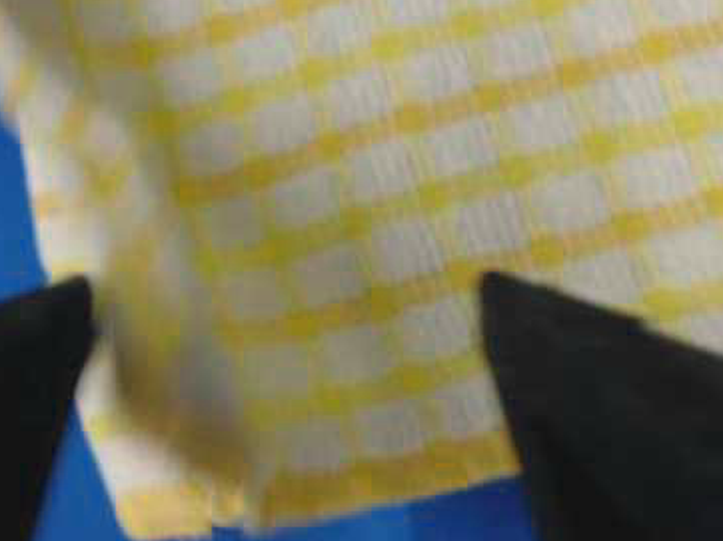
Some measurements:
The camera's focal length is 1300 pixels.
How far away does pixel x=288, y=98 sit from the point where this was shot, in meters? 0.230
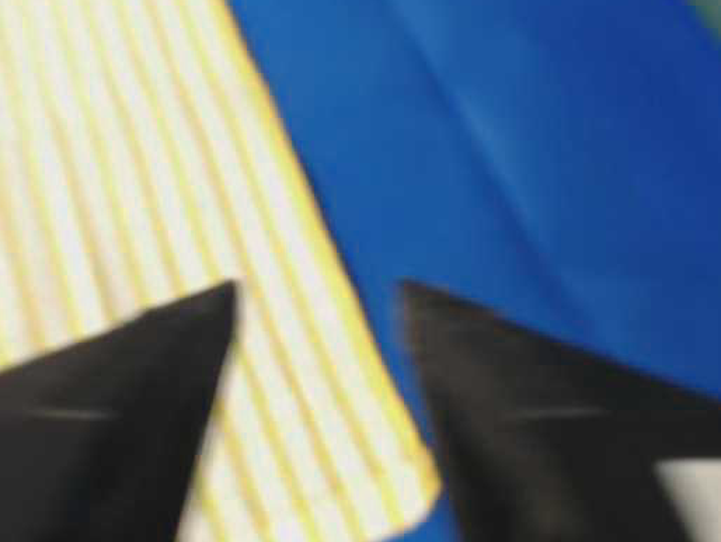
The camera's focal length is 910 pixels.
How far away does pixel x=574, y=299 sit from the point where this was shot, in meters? 0.335
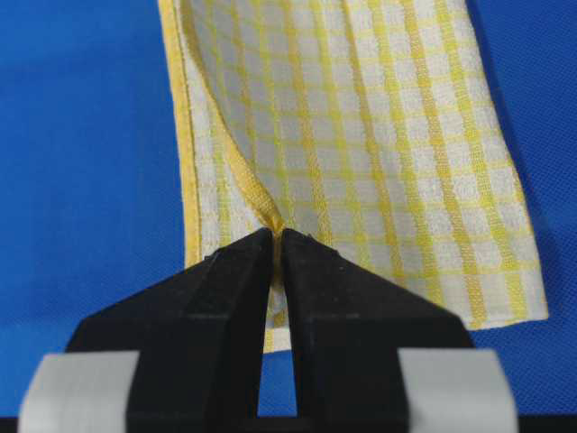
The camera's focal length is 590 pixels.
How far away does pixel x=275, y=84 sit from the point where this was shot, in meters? 0.244
